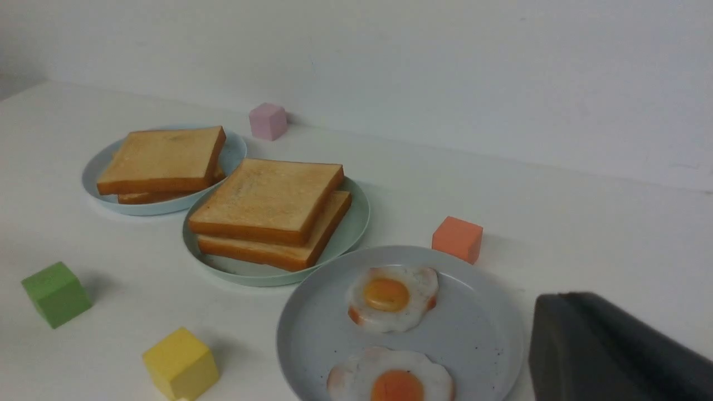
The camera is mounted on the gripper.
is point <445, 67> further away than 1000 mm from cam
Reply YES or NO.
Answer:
NO
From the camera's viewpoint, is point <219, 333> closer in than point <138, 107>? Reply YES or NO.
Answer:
YES
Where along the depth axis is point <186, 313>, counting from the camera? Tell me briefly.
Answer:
I'd estimate 437 mm.
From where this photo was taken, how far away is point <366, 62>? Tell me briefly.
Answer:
I'd estimate 625 mm.
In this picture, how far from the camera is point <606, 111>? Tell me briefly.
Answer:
Close to 546 mm.
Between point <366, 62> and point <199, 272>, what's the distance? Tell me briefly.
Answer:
Approximately 323 mm.
